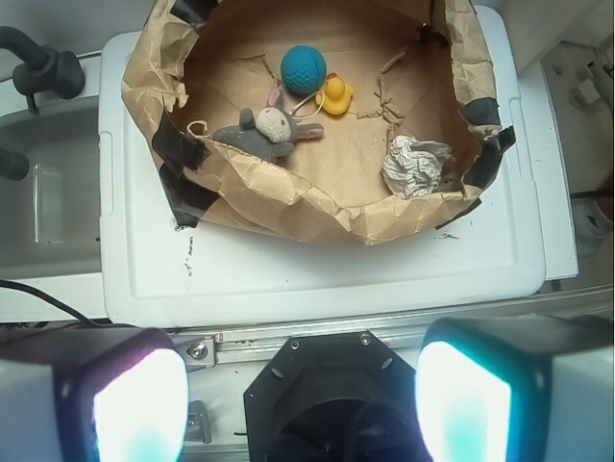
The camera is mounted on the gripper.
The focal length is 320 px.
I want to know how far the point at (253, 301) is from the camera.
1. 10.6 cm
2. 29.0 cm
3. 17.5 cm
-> 2. 29.0 cm
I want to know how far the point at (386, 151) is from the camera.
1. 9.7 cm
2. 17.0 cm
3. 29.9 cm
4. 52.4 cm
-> 3. 29.9 cm
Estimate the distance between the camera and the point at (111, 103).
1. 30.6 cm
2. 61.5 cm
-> 1. 30.6 cm
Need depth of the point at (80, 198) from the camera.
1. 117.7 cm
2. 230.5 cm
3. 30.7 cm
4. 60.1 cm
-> 3. 30.7 cm
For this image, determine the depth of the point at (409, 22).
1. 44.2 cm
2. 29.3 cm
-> 2. 29.3 cm
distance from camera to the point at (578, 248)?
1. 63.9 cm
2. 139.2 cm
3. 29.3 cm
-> 3. 29.3 cm
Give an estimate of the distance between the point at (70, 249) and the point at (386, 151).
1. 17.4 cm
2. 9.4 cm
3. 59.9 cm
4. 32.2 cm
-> 4. 32.2 cm
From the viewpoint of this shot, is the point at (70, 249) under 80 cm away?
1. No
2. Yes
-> 2. Yes
